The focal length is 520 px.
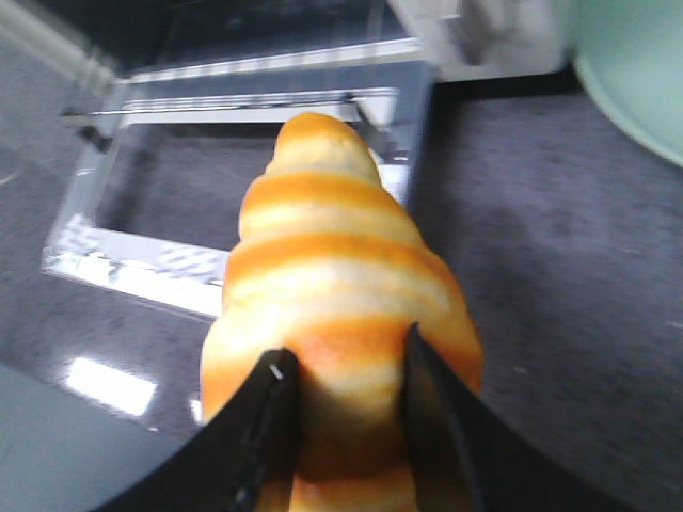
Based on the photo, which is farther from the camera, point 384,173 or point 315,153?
point 384,173

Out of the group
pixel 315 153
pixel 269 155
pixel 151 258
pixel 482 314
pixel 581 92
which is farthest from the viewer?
pixel 269 155

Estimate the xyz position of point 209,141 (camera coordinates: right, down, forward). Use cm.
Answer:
(-10.1, -8.0, 41.3)

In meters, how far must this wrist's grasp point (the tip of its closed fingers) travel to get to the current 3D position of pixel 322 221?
0.037

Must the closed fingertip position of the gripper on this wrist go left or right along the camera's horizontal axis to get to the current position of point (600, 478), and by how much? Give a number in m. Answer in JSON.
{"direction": "right", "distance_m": 0.102}

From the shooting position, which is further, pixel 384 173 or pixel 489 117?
pixel 489 117

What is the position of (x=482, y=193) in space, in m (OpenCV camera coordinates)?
(0.079, -0.027, 0.287)

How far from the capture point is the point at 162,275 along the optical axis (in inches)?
13.06

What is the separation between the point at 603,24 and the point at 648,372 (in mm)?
169

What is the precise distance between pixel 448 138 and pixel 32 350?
35.5cm

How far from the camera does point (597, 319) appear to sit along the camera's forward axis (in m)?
0.236

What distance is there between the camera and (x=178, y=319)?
1.170ft

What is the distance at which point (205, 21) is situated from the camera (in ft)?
1.369

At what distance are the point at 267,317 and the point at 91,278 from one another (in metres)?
0.298

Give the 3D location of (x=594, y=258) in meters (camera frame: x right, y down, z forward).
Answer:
(0.120, 0.007, 0.247)

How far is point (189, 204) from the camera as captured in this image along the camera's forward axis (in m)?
0.397

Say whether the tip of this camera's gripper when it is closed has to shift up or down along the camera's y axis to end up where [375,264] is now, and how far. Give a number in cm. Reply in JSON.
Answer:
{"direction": "up", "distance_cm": 2.7}

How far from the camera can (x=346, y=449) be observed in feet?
0.335

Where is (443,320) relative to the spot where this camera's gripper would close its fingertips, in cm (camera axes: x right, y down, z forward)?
(2.1, -1.4, 0.3)

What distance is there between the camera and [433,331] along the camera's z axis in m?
0.116

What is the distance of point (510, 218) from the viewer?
0.274 m

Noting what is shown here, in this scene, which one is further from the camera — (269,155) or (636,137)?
(269,155)

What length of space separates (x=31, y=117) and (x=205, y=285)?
1.300 feet

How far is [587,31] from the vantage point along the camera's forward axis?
0.851 feet

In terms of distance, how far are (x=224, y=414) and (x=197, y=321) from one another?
27.3 cm

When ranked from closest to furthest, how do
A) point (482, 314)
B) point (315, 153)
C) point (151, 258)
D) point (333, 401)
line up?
point (333, 401) < point (315, 153) < point (482, 314) < point (151, 258)

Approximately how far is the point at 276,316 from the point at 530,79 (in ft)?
0.828
